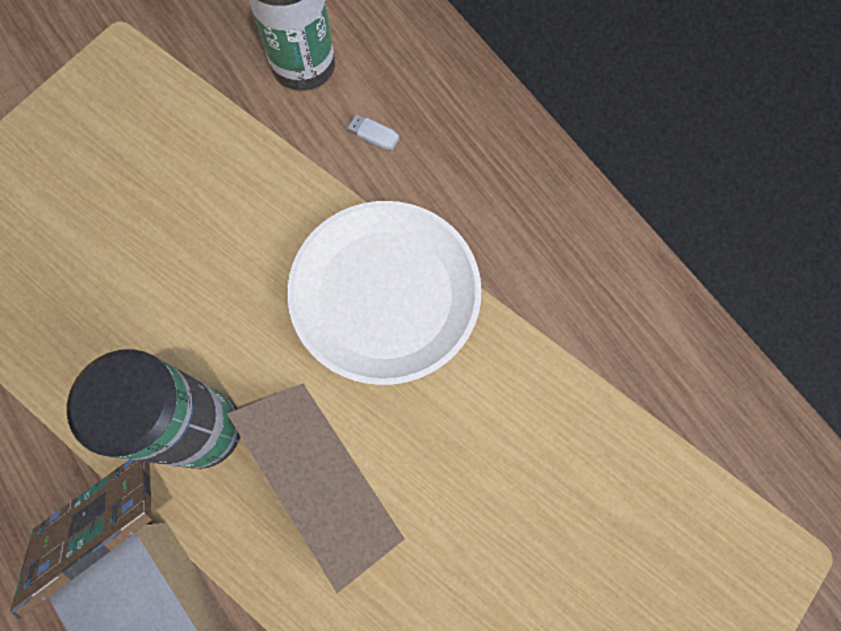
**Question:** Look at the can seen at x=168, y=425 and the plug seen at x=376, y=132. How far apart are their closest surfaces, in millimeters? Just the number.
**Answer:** 223

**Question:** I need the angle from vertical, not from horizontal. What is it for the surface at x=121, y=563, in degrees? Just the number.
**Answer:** 90

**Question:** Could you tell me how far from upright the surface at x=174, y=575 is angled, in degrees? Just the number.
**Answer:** 0

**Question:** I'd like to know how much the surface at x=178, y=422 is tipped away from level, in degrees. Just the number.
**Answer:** 90

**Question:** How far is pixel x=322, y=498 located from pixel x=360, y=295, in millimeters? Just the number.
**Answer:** 146

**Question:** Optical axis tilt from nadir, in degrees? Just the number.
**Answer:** 16

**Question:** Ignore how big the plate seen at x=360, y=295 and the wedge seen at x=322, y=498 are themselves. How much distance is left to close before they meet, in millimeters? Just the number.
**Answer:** 24

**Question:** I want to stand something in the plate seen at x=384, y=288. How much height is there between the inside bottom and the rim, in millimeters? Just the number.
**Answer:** 12

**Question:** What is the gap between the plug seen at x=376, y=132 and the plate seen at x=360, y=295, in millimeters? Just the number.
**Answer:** 53

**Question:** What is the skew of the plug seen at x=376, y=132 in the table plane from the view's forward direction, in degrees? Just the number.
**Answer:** 66

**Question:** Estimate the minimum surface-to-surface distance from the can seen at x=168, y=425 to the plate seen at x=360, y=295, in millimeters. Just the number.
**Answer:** 62

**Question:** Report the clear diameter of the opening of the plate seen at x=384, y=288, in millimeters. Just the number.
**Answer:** 130

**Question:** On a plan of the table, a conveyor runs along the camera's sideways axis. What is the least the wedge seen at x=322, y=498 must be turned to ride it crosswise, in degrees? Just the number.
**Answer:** 38

